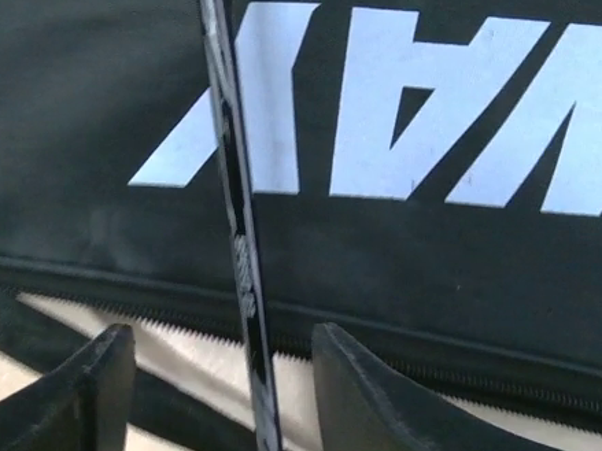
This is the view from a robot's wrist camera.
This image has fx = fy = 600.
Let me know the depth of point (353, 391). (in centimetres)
about 10.0 cm
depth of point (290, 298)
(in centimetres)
about 17.4 cm
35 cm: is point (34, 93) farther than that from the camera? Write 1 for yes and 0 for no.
0
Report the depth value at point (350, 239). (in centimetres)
about 17.1 cm
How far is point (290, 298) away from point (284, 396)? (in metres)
about 0.042 m
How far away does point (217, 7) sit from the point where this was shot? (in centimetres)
about 14.3 cm
